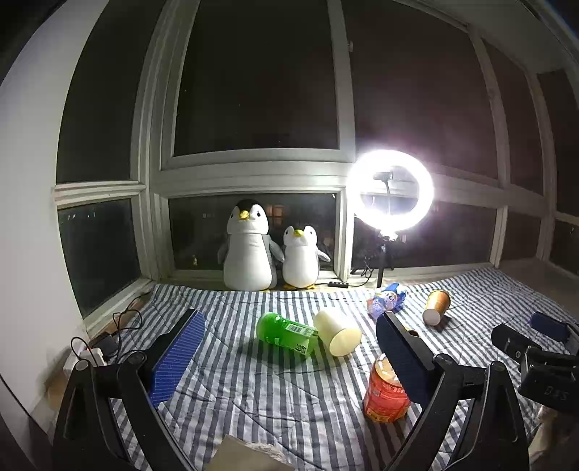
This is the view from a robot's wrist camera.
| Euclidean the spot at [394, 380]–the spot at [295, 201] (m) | 0.663 |
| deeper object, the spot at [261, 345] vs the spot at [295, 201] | spot at [295, 201] |
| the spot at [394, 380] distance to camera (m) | 0.226 |
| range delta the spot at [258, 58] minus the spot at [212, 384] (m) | 0.283 |
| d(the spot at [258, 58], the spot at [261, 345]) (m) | 0.939 |
